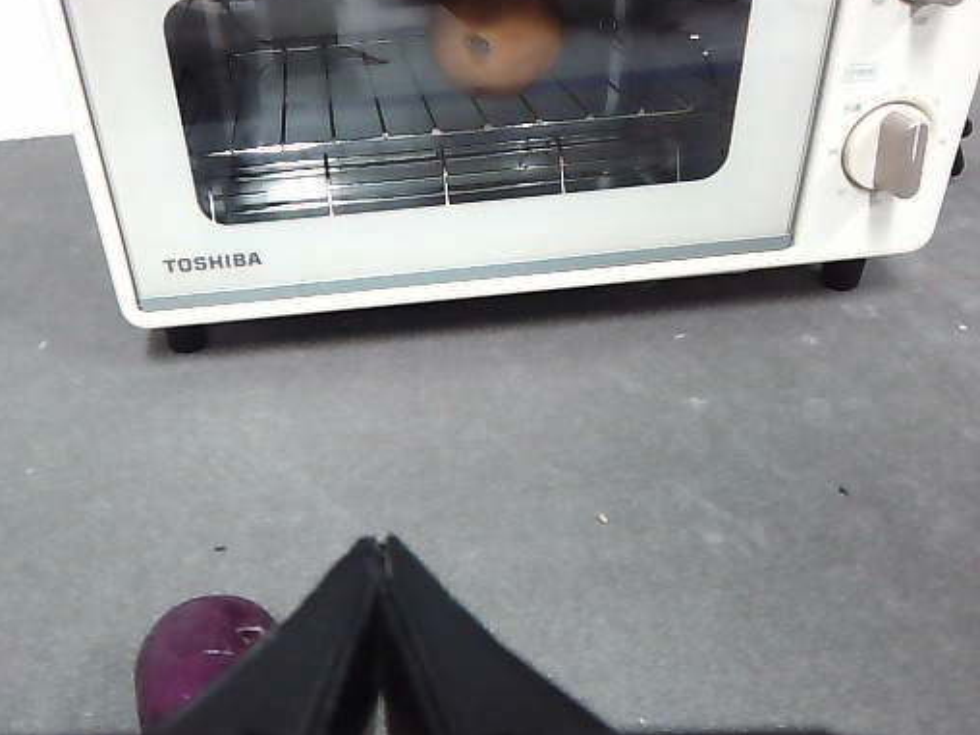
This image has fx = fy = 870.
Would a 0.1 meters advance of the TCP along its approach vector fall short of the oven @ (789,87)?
yep
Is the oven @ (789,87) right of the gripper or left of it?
right
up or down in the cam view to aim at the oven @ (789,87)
up
